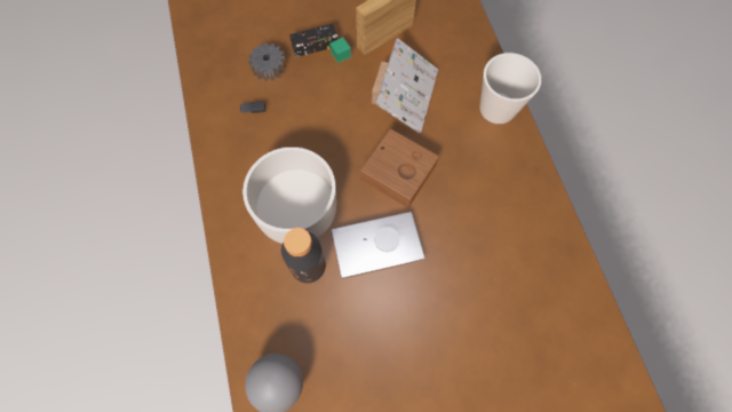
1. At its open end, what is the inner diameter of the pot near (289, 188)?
110 millimetres
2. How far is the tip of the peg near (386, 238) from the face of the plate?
7 millimetres
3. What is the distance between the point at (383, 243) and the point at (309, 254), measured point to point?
122 millimetres
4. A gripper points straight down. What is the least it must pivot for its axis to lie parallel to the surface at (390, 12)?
0°
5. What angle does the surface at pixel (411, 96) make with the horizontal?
36°
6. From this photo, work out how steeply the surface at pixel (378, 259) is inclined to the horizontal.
0°
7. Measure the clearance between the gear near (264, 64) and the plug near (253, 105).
43 millimetres
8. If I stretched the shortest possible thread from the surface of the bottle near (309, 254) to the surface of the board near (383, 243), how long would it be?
17 millimetres
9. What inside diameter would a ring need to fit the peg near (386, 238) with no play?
34 millimetres
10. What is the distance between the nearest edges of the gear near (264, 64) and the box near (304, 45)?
17 millimetres
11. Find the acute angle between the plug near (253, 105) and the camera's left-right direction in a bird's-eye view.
5°
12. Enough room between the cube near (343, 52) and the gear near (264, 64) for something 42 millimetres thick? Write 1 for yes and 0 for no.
1
